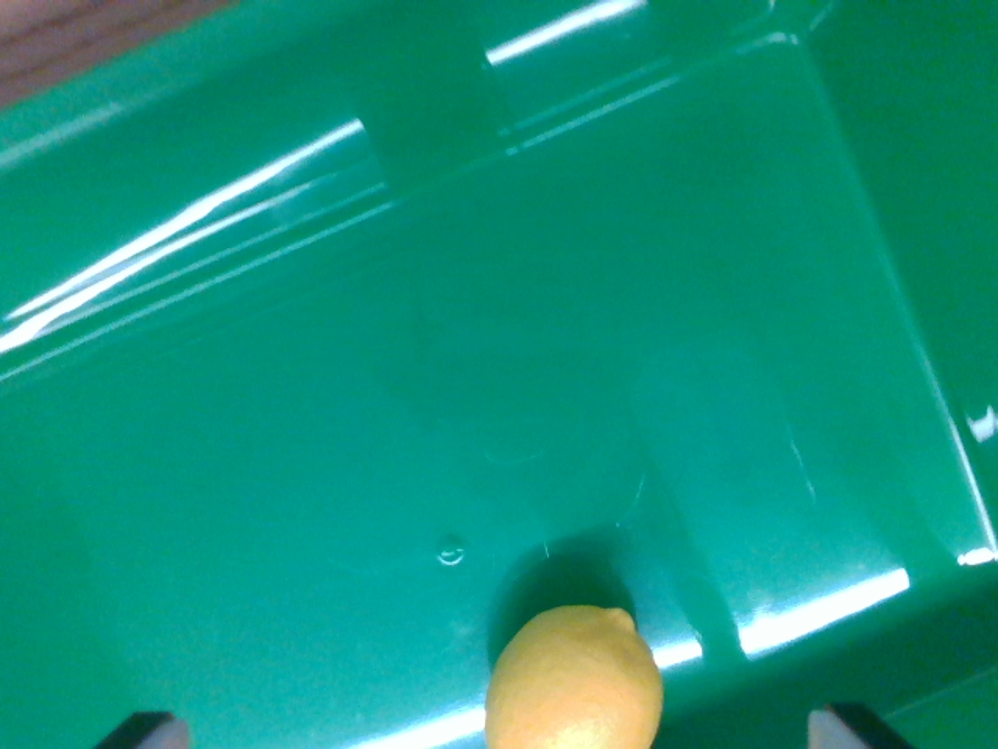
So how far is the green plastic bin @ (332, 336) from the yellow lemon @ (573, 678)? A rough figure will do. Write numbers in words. Five inches.
